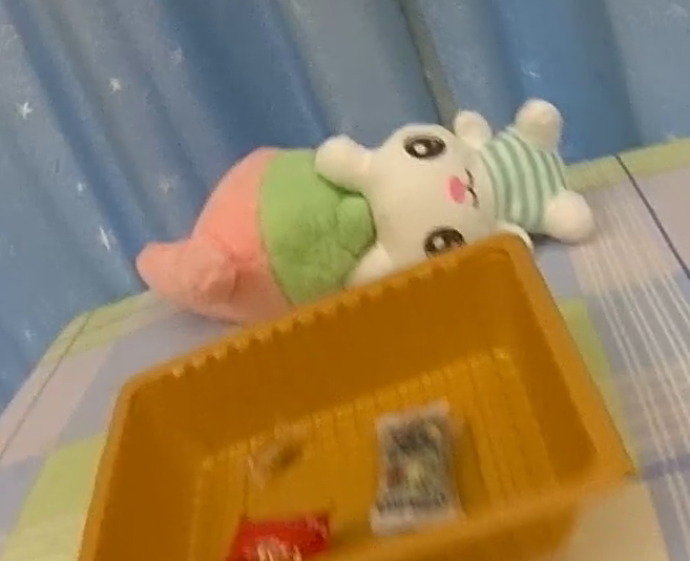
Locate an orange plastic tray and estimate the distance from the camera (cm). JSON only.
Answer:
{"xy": [146, 450], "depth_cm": 47.3}

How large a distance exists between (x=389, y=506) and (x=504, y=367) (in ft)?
0.424

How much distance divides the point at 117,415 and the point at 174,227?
1.403 ft

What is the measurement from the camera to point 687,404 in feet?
1.269

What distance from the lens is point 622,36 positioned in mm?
711

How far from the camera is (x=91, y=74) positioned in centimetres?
80.4

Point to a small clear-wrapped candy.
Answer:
(277, 455)

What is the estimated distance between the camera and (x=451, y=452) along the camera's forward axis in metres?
0.404

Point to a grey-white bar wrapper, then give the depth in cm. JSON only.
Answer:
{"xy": [416, 465], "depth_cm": 39.5}

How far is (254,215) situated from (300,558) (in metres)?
0.286

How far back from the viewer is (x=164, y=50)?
31.60 inches

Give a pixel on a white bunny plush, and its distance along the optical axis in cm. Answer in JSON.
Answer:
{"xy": [451, 187], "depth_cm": 56.6}

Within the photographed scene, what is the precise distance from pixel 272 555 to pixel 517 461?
13.7 cm

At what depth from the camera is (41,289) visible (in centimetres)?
95.3

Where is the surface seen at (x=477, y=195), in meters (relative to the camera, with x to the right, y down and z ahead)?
(0.095, -0.063, 0.571)

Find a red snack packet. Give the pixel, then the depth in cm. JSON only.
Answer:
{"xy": [277, 544], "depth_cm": 37.9}

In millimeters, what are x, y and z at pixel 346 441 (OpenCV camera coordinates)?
(0, 97, 470)

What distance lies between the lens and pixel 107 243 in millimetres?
890

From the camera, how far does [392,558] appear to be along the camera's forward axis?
300 millimetres

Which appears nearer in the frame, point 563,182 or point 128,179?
point 563,182

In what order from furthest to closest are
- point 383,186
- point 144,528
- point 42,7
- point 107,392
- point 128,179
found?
point 128,179, point 42,7, point 107,392, point 383,186, point 144,528

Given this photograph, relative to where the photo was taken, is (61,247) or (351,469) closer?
(351,469)

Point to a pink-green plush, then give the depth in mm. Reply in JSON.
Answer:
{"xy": [272, 229], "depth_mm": 579}
